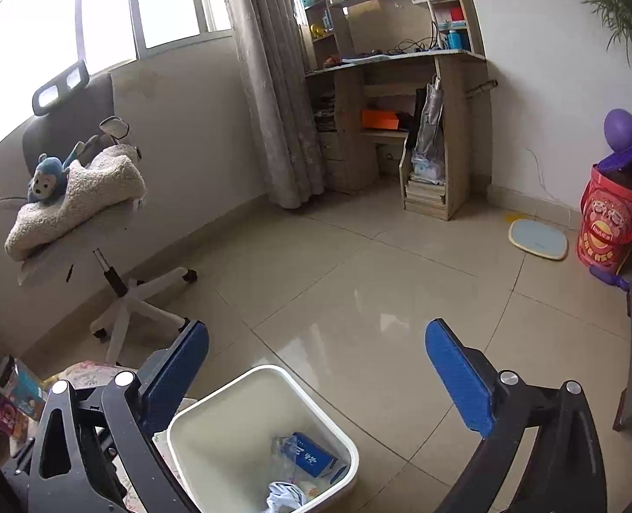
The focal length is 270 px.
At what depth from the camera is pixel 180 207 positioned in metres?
1.250

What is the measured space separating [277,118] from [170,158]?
56.8cm

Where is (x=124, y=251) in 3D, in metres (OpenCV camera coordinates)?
(-0.971, -0.020, 1.105)

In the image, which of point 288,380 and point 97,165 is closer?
point 288,380

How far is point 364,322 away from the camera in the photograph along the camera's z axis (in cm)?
74.8

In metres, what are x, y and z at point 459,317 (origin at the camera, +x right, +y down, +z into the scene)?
(0.406, 0.175, 0.667)

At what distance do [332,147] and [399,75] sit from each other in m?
0.550

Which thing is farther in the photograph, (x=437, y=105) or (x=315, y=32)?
(x=315, y=32)

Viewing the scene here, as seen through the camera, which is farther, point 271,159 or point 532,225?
point 271,159

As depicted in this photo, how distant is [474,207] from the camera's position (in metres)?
1.100

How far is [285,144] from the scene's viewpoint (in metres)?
1.197

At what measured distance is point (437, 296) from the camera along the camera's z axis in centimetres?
75.6

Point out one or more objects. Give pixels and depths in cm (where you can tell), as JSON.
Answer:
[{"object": "wooden shelf desk", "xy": [405, 109], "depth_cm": 121.6}, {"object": "red drum", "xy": [609, 221]}, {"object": "scale", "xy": [537, 238], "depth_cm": 79.3}]

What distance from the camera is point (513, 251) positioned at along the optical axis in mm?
800

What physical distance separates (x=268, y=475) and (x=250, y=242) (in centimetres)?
102.1

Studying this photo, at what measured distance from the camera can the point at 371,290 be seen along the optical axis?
0.843m

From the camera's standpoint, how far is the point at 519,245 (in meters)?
0.799

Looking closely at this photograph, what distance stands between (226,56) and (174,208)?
878mm
